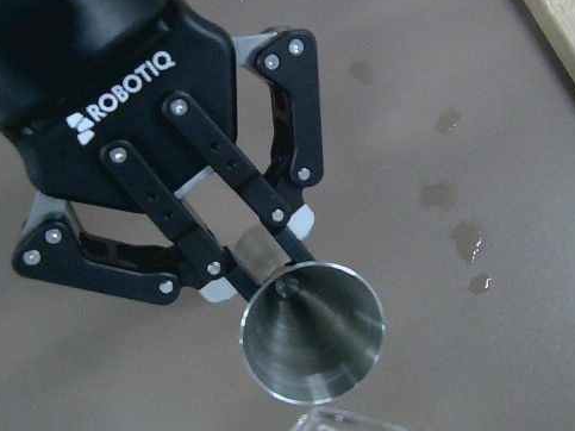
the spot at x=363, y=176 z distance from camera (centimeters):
36.1
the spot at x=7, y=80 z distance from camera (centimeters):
15.2
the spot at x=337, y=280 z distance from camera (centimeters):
18.7
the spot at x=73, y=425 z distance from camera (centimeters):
34.5
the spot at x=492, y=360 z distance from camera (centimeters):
34.0
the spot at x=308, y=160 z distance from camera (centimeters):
19.8
